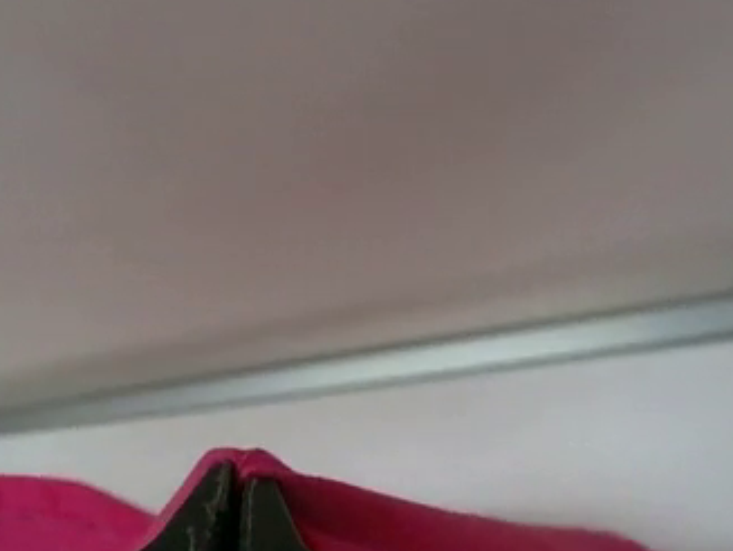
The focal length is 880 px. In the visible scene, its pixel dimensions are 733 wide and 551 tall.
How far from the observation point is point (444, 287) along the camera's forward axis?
0.521m

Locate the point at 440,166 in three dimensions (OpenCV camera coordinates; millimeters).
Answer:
(32, -48, 409)

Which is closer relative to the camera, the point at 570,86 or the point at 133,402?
the point at 570,86

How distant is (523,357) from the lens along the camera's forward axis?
0.576 m

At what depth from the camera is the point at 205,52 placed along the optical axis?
0.339 m

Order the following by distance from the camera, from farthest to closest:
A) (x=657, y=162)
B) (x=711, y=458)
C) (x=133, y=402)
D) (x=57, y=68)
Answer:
(x=133, y=402) → (x=711, y=458) → (x=657, y=162) → (x=57, y=68)

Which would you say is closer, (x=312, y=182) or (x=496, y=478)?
(x=312, y=182)

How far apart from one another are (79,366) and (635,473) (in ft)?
1.303

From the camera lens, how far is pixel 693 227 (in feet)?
1.504

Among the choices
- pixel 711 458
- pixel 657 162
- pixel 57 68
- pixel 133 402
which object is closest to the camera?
pixel 57 68

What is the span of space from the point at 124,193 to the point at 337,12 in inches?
6.26

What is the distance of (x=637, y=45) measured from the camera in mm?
340

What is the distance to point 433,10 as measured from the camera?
0.322 metres

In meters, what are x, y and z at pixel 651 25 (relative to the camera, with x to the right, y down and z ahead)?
(0.099, -0.087, 0.331)

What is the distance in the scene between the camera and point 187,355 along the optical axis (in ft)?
2.042

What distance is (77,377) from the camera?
0.675 m

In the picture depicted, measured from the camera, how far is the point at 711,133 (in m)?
0.388

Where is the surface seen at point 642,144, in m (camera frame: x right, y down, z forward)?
(0.116, -0.054, 0.394)

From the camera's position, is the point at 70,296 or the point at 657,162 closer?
the point at 657,162

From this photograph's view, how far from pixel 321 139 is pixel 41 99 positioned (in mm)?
119

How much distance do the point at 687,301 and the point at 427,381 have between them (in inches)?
6.72

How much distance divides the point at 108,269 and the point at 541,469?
0.938 ft

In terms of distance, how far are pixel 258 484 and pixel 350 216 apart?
1.060 ft
